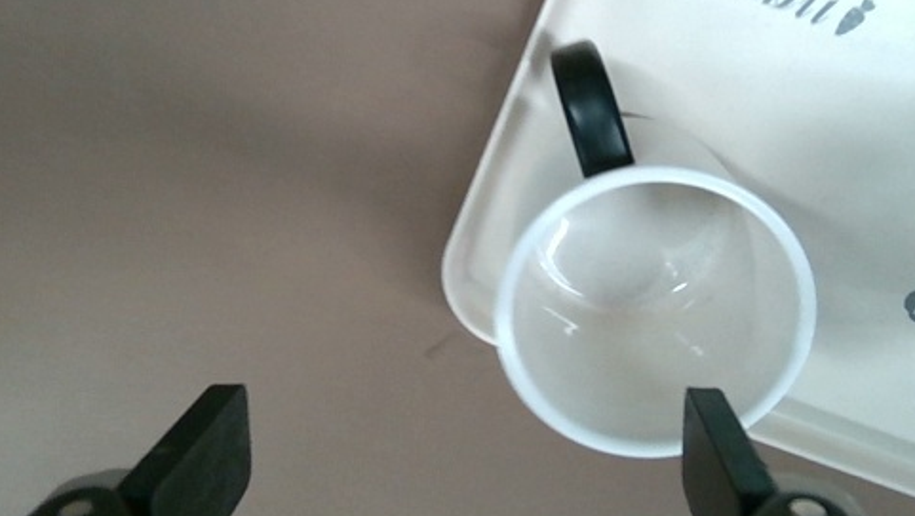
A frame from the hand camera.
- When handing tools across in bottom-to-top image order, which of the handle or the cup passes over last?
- the handle
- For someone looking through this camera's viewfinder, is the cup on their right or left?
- right
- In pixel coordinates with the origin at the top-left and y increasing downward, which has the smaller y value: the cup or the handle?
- the handle
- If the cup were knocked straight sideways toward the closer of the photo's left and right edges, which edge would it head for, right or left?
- right
